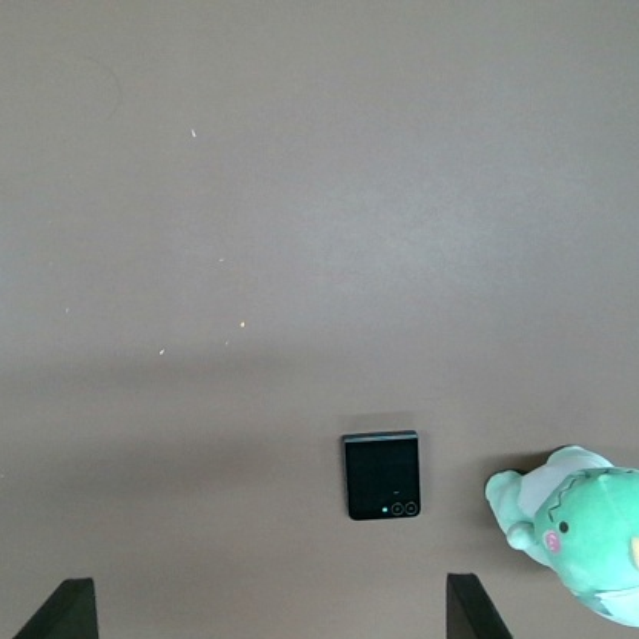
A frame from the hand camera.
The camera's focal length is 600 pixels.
<question>9 centimetres wide hole, the phone pass or not</question>
<answer>Yes</answer>
<question>Guess how far the phone is from the lens. Roughly is fine. Write numbers in words.</question>
<answer>Fifty-seven centimetres</answer>
<question>Depth of the plush toy from the viewer? Roughly is fine. Write numbers in words.</question>
<answer>Forty-one centimetres</answer>
<question>Based on this photo, what's the distance between the phone at <380, 460> and the plush toy at <595, 521>? Roughly is fine. Write numbers in words.</question>
<answer>Twenty-one centimetres</answer>
